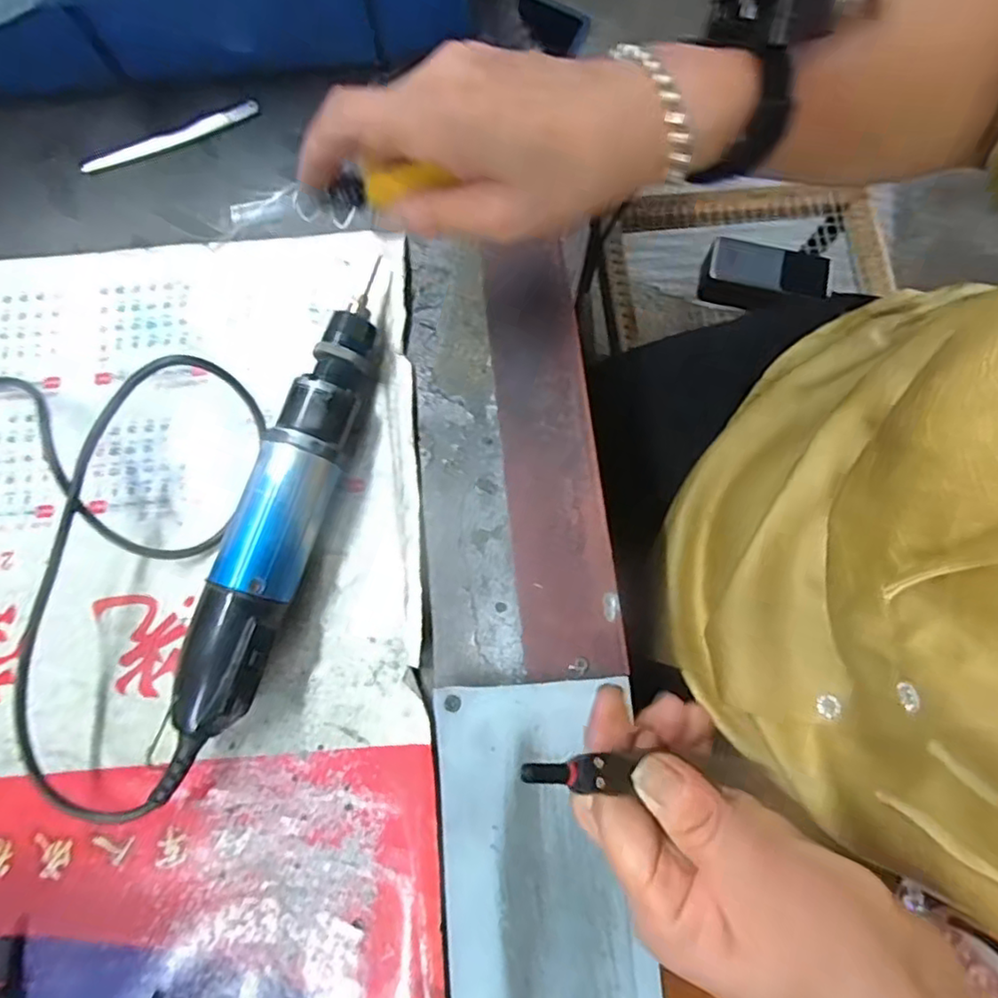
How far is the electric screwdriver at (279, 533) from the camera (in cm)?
30.5
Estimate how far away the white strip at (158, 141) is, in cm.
36.5
